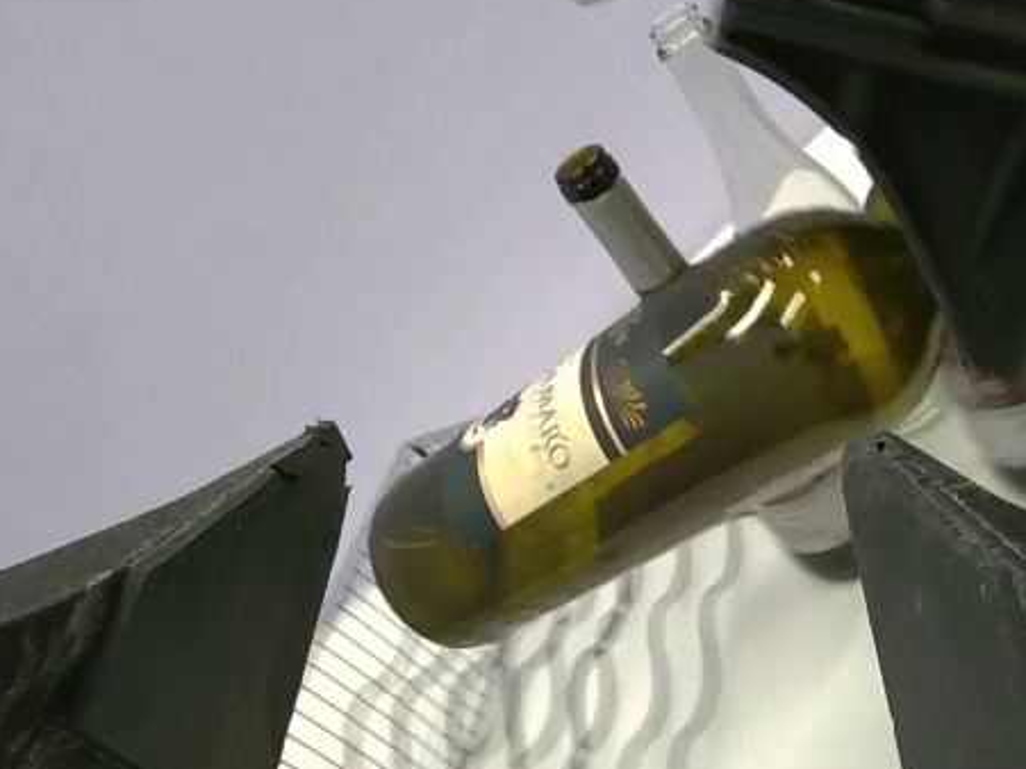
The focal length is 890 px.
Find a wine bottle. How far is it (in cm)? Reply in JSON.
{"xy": [790, 346], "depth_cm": 24.9}
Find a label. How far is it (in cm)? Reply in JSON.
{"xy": [613, 397], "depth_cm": 27.5}
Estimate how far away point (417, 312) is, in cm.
78.9
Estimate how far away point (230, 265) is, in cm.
70.3
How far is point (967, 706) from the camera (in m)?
0.096
